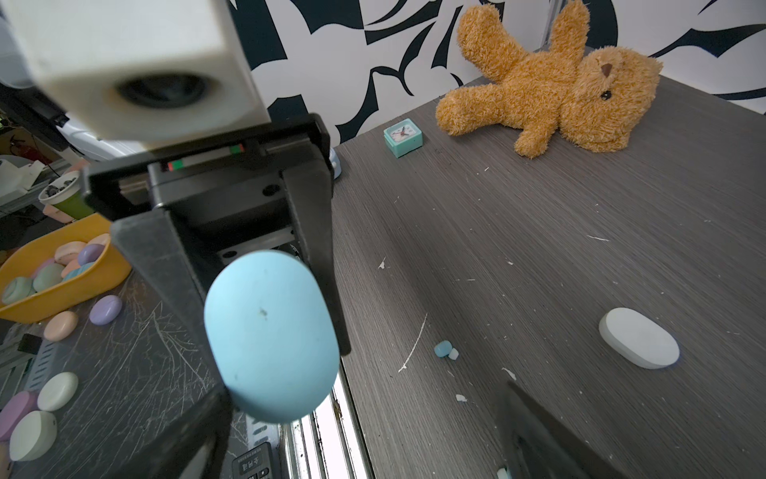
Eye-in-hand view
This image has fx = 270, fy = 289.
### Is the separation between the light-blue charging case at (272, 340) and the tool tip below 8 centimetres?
yes

